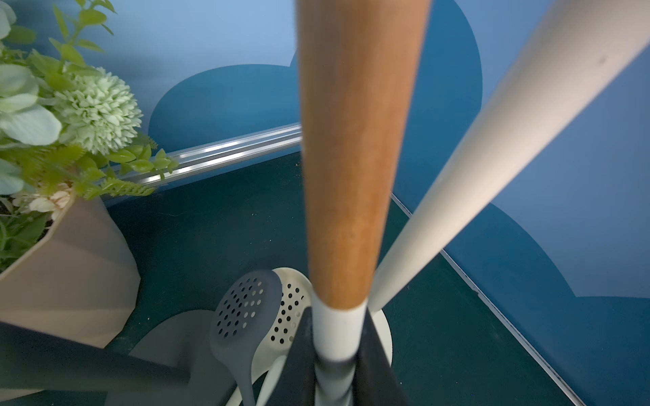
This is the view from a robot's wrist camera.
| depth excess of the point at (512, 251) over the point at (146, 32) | 7.4 centimetres. |
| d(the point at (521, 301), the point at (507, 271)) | 4.7 centimetres. |
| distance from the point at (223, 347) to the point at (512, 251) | 41.5 centimetres. |
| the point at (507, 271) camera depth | 36.2 centimetres. |
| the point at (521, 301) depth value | 35.8 centimetres. |
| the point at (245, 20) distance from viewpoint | 31.7 centimetres. |
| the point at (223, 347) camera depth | 24.5 centimetres. |
